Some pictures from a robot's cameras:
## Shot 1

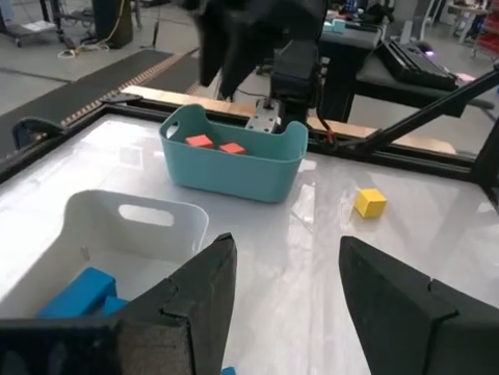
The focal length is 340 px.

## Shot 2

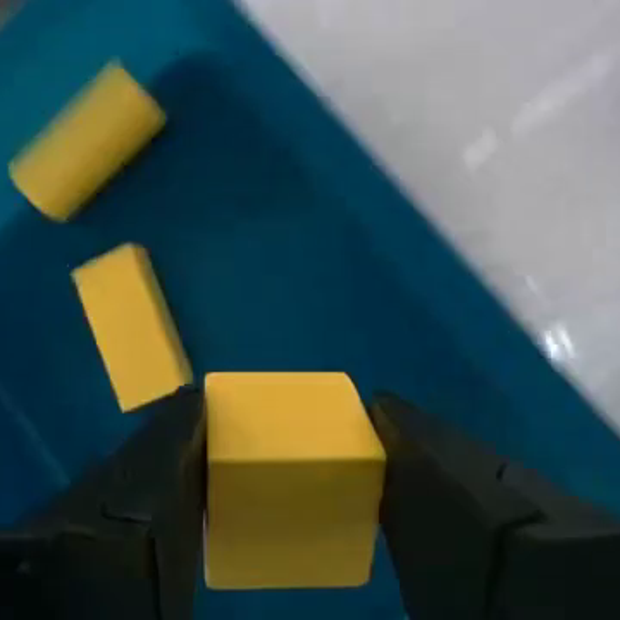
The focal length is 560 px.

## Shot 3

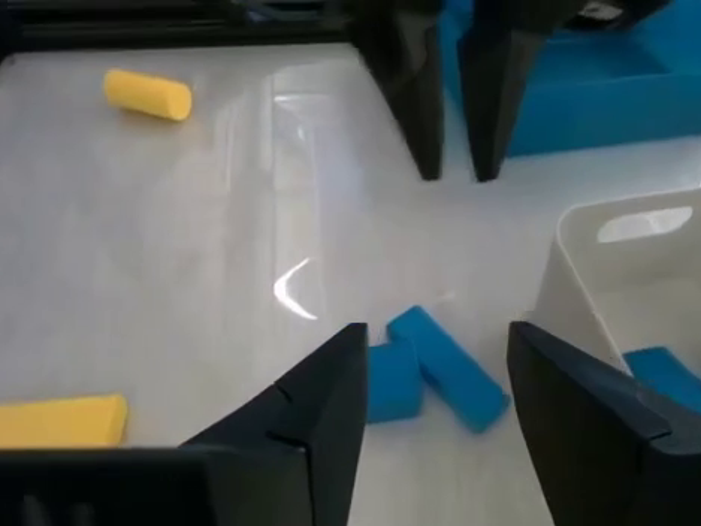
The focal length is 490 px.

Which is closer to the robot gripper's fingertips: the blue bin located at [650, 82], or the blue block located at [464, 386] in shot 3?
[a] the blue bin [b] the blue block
b
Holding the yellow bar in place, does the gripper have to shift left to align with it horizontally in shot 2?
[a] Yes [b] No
a
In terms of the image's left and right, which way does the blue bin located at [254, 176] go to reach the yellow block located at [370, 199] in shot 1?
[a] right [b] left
a
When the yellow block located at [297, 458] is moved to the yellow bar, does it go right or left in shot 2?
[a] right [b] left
b
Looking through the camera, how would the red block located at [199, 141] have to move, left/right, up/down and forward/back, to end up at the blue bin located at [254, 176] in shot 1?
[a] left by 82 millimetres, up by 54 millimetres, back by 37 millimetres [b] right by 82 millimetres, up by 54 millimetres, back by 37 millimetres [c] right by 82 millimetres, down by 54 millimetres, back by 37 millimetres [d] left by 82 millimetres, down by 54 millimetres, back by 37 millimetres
c
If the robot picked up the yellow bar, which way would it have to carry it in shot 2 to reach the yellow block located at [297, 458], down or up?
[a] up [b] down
b
